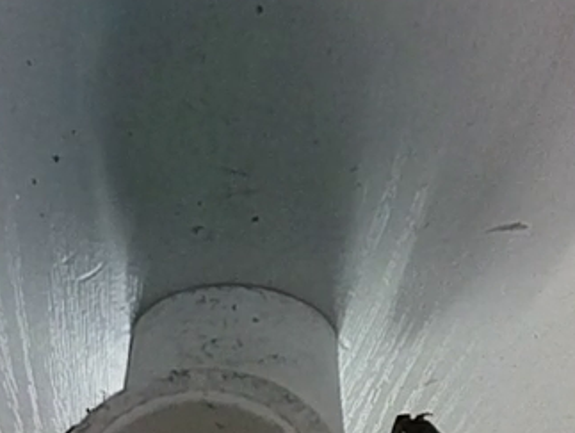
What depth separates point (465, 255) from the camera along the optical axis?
0.319 ft

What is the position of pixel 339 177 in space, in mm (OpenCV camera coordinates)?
(7, -5, 85)

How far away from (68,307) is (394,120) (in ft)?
0.212

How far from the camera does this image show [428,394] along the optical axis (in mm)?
127

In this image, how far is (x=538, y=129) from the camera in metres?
0.081

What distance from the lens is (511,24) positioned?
0.229ft

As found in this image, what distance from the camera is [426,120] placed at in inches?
3.12

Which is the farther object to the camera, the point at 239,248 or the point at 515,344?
the point at 515,344

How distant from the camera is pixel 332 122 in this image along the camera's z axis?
0.079 metres

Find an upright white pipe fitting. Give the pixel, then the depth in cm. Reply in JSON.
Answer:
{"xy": [226, 394], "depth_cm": 7.2}

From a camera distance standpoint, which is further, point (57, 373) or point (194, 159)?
point (57, 373)

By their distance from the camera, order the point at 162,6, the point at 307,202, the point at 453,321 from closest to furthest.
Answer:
the point at 162,6, the point at 307,202, the point at 453,321

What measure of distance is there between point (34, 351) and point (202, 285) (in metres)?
0.041

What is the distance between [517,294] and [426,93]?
0.048 meters

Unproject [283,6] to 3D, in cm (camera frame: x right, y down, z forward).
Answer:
(0.0, -2.4, 6.8)

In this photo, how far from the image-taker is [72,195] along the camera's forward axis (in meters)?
0.086

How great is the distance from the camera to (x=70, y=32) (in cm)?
6.9

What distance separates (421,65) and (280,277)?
0.042 metres
